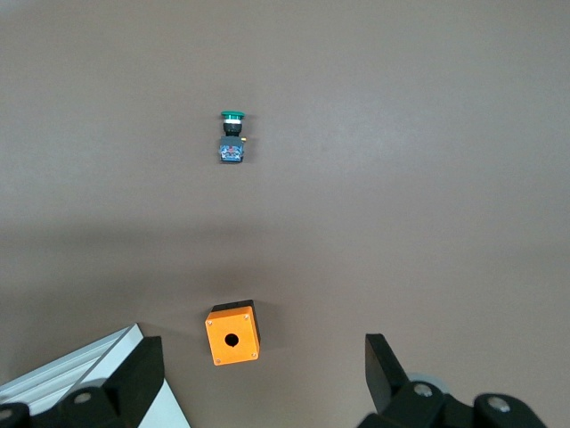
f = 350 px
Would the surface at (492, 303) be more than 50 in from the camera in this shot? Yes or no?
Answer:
no
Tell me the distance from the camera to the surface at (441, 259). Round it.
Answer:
23 in
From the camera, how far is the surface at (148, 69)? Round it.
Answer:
22 in
